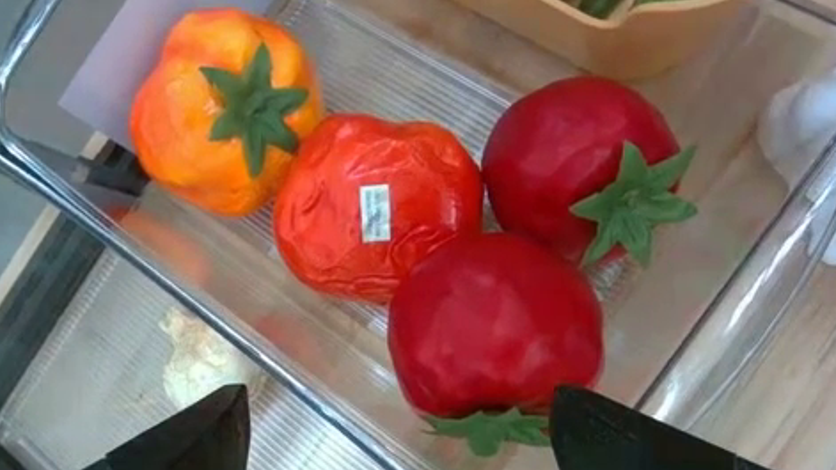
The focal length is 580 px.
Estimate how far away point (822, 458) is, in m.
0.22
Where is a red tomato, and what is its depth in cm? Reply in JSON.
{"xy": [382, 190], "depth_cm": 20.1}
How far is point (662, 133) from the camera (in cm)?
18.9
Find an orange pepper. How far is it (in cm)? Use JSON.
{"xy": [228, 107], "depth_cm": 21.5}
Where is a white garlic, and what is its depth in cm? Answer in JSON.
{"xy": [812, 105], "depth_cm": 23.0}
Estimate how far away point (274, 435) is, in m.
0.27
